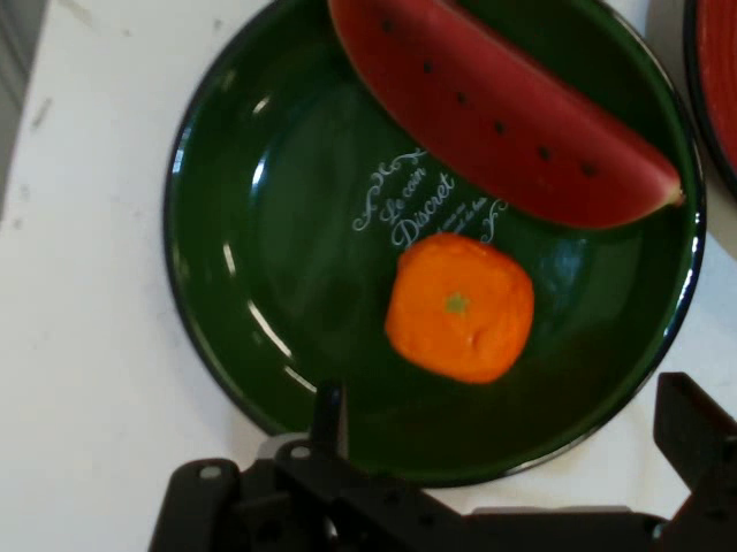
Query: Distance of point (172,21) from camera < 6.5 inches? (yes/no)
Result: No.
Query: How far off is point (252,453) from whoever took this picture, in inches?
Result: 13.0
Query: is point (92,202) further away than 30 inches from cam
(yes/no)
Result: No.
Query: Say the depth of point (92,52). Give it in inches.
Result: 13.8
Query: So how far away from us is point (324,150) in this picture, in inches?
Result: 12.9
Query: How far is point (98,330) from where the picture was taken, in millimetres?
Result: 345
